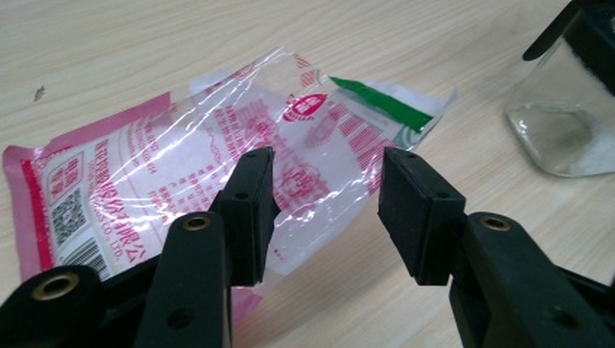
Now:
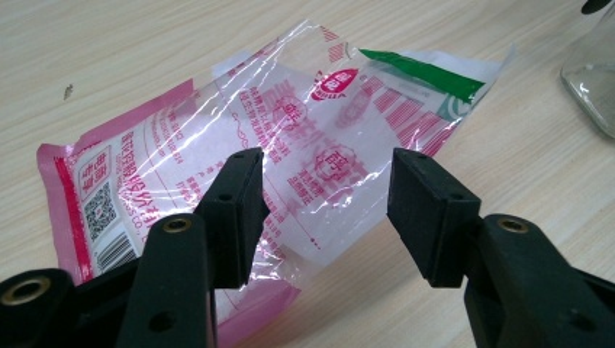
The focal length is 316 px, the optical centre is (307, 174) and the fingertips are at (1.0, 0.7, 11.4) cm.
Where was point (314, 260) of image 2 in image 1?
[276, 270]
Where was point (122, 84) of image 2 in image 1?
[97, 91]
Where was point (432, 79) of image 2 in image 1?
[391, 109]
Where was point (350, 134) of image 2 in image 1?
[316, 154]
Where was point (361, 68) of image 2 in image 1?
[330, 94]
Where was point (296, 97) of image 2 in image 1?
[269, 117]
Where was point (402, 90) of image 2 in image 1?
[365, 117]
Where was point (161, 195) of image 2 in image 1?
[133, 202]
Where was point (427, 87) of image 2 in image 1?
[386, 116]
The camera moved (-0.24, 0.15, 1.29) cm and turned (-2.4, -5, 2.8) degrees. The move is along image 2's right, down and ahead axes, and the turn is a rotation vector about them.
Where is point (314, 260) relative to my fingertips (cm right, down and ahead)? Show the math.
Same point in image 1: (276, 270)
Lens distortion: small
Without the rotation = (276, 270) rotated by (2.4, 5, -2.8) degrees = (308, 256)
Shift in x = 308 − 314 = -6 px, too small to triangulate
Depth ≈ 13.9 cm
Right of the camera = (x − centre x) × depth ÷ focal length = (314 − 307) × 13.9 ÷ 316 = 0.3 cm
Down from the camera = (y − centre y) × depth ÷ focal length = (260 − 174) × 13.9 ÷ 316 = 3.8 cm
Offset = (right, down, depth) − fingertips = (0.3, 3.8, 13.9) − (1.0, 0.7, 11.4) = (-0.7, 3.1, 2.5) cm
Between the fingers? no
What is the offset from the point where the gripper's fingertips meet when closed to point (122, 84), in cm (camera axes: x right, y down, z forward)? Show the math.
Same point in image 1: (97, 91)
Lens distortion: small
Without the rotation = (97, 91) rotated by (2.4, 5, -2.8) degrees = (129, 91)
Shift in x = 129 − 122 = 7 px, too small to triangulate
Depth ≈ 23.8 cm
Right of the camera ≈ -14.1 cm
Down from the camera ≈ -6.8 cm
Offset = (right, down, depth) − fingertips = (-14.1, -6.8, 23.8) − (1.0, 0.7, 11.4) = (-15.1, -7.5, 12.4) cm
Between the fingers? no
